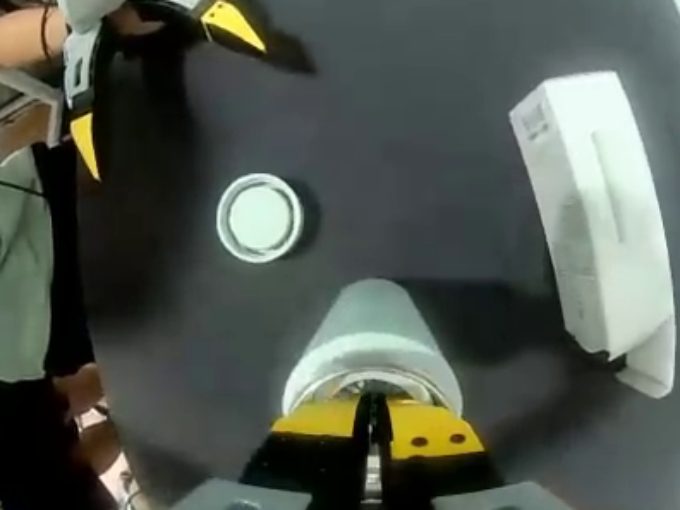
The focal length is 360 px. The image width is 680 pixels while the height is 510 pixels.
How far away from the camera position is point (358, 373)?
0.109m

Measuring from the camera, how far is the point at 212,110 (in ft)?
0.877

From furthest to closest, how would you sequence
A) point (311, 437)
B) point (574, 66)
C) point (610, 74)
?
point (574, 66) → point (610, 74) → point (311, 437)

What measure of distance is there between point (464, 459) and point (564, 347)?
0.771 ft

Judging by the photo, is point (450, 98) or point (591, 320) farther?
point (450, 98)

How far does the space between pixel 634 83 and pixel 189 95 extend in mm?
409

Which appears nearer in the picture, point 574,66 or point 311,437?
point 311,437

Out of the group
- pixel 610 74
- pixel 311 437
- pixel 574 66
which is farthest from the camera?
pixel 574 66

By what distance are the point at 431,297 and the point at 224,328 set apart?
16.1 centimetres

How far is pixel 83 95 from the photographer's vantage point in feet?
0.641

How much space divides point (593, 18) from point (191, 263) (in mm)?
431

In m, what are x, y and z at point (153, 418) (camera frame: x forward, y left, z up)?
(0.284, 0.177, -0.154)

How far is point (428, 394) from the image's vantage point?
0.361 ft

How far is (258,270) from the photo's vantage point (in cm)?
26.8

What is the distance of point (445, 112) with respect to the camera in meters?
0.250

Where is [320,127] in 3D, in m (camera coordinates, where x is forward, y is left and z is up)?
(0.259, 0.016, 0.094)

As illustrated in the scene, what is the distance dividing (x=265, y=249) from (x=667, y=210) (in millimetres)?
353

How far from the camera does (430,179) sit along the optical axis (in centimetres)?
25.3

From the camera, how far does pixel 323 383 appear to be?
0.367 ft

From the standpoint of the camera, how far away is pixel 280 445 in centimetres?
8.0

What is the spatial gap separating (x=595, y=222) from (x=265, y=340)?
0.798 ft

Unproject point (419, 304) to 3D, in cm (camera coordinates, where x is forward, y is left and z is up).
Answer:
(25.7, -5.7, -3.7)

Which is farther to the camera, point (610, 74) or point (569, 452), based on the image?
point (569, 452)
